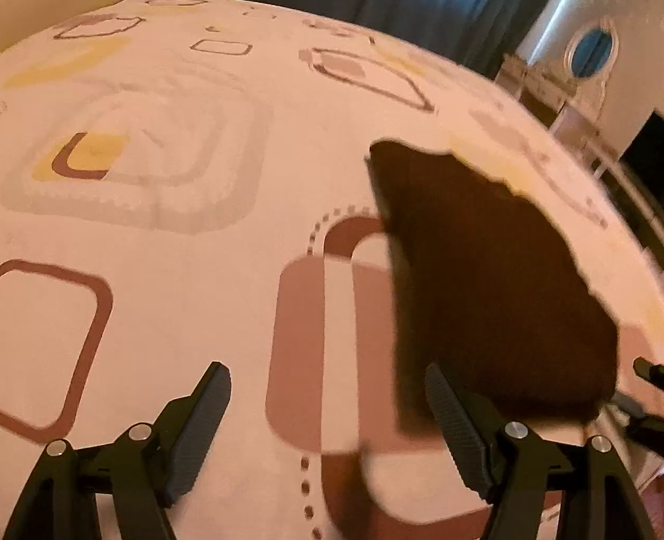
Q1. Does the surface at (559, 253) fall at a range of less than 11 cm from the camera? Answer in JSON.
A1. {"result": false}

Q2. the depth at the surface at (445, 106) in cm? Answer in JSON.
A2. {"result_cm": 57.4}

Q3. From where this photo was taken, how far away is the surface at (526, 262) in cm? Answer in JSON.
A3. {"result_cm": 21.9}

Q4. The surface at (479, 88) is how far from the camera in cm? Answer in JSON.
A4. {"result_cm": 96.0}

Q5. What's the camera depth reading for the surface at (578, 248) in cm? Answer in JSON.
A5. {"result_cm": 38.2}

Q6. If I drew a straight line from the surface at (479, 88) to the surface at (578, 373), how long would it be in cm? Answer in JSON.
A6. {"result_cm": 114.3}

